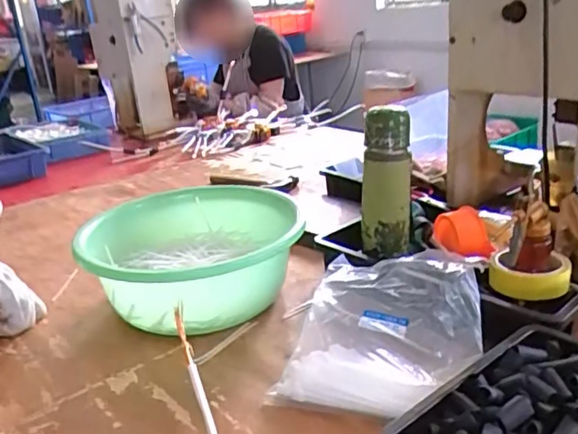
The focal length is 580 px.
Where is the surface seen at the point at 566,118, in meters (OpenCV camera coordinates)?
(0.490, -0.174, 1.018)

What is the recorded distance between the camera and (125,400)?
2.089ft

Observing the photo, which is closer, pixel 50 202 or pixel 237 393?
pixel 237 393

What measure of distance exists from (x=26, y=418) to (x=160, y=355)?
16.1 cm

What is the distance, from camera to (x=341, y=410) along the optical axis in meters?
0.587

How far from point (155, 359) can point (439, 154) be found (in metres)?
0.778

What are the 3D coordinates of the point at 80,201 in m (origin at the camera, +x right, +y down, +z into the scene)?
(-0.467, -0.035, 1.289)

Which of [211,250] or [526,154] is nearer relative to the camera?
[211,250]

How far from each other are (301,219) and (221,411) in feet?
0.926

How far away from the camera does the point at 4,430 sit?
596 millimetres

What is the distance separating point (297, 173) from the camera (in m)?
1.323

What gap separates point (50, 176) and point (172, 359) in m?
0.973

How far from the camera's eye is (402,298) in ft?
2.207

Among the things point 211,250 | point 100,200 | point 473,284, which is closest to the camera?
point 473,284

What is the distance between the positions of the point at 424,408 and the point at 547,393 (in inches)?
4.26

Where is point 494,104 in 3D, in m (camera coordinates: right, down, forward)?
(0.986, -0.538, 2.761)

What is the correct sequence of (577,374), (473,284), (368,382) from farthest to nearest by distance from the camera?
(473,284)
(368,382)
(577,374)

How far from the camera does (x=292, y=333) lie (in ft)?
2.437

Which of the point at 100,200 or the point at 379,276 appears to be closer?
the point at 379,276

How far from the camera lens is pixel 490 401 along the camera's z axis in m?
0.494

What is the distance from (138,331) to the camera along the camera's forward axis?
746 mm

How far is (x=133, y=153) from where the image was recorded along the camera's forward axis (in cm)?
167.4

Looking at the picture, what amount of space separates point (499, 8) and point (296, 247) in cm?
47.3
